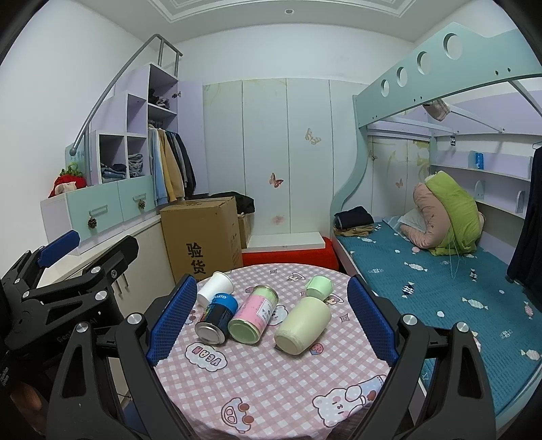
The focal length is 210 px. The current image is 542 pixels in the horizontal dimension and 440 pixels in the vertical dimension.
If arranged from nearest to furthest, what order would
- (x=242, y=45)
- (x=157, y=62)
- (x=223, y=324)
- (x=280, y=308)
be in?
1. (x=223, y=324)
2. (x=280, y=308)
3. (x=157, y=62)
4. (x=242, y=45)

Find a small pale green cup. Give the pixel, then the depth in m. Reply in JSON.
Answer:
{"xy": [319, 287], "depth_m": 0.467}

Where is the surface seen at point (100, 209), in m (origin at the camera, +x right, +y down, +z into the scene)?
(-0.848, -0.055, 0.786)

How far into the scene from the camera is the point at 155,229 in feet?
3.80

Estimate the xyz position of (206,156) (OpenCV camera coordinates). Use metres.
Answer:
(-0.573, -0.575, 1.766)

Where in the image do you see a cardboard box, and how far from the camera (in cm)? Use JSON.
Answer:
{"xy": [203, 237], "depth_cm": 120.1}

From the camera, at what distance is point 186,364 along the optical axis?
0.30 meters

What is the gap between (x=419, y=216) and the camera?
52.42 inches

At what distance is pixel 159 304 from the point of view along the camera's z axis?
8.1 cm

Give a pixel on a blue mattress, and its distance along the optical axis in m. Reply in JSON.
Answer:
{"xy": [440, 288], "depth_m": 0.773}

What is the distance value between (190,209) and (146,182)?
0.40 m

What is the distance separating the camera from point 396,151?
65.25 inches

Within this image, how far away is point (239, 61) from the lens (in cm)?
152.3

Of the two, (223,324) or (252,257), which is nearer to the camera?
(223,324)

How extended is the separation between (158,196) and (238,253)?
686mm

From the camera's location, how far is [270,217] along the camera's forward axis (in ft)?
6.21

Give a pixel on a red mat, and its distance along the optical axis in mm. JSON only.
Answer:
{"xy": [291, 257], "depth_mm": 1548}

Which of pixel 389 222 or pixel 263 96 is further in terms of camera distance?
pixel 389 222

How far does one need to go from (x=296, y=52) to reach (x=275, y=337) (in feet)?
7.03

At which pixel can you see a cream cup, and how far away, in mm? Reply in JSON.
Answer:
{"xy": [303, 324], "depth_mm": 330}

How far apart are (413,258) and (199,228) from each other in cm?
137.4

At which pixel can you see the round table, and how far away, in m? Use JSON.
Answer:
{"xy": [271, 372], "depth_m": 0.292}

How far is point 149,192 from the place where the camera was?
122.4 cm
